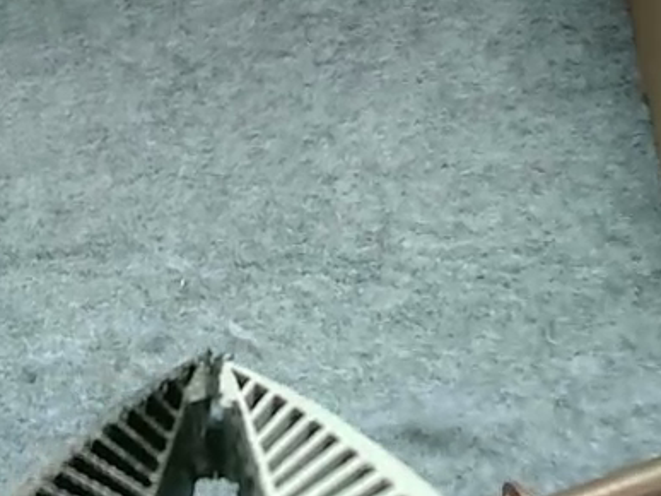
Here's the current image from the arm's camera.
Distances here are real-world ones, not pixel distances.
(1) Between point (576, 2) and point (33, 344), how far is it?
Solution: Just about 213 mm.
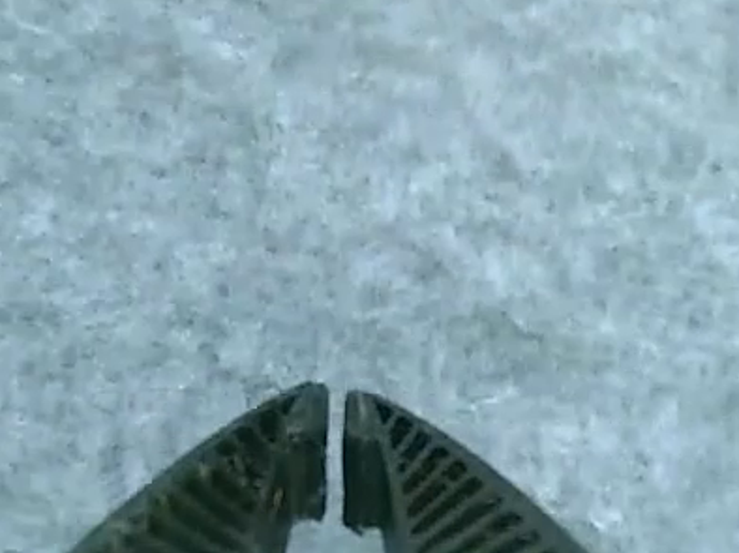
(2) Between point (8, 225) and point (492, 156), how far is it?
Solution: Just about 85 mm.
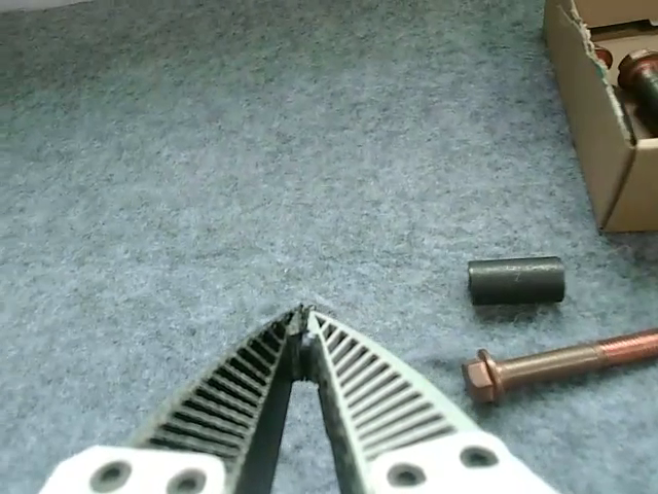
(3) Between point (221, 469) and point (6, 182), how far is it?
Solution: Just about 325 mm.
